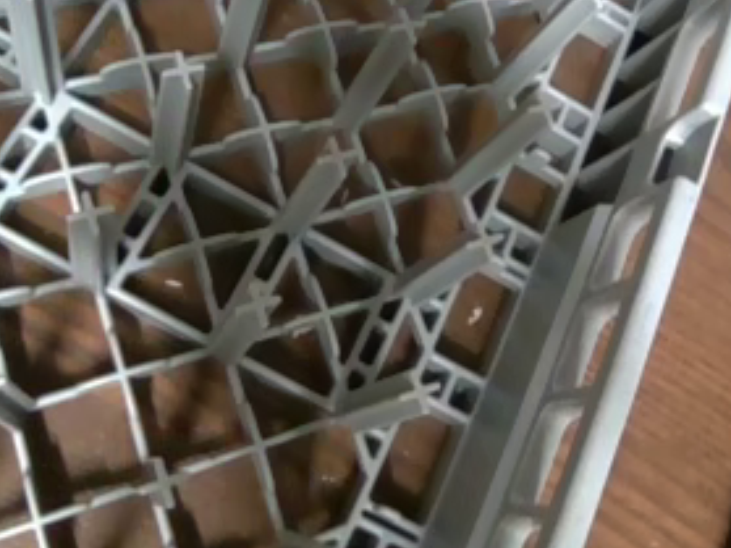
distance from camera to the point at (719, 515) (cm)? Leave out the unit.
36.8
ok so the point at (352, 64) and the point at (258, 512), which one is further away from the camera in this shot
point at (352, 64)
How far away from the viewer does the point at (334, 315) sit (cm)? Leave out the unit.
32.6
